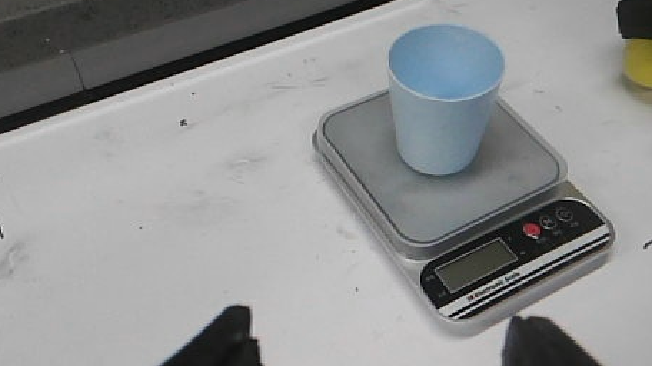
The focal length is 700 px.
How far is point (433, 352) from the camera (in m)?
0.44
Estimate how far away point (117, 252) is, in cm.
49.0
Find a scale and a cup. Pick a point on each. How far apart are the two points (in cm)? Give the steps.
Scale: pixel (489, 236), depth ≈ 47.7 cm
Cup: pixel (445, 69), depth ≈ 48.4 cm
Offset in the image plane ≈ 11.9 cm
Depth offset = 48.4 − 47.7 = 0.7 cm
Straight-line distance = √(offset in the image plane² + depth offset²) = √(11.9² + 0.7²) = 11.9 cm
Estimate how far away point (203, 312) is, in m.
0.46
